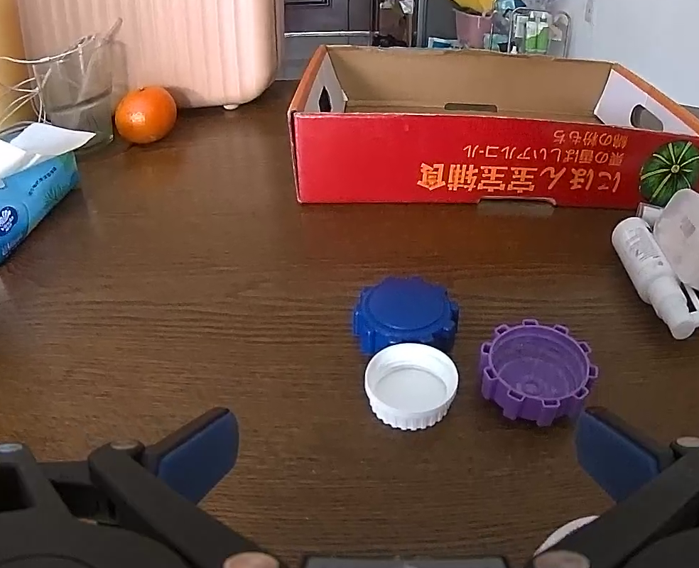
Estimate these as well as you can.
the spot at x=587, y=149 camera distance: 344 mm
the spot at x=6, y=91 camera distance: 518 mm
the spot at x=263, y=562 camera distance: 62 mm
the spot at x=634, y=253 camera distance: 292 mm
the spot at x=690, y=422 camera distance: 215 mm
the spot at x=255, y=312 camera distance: 294 mm
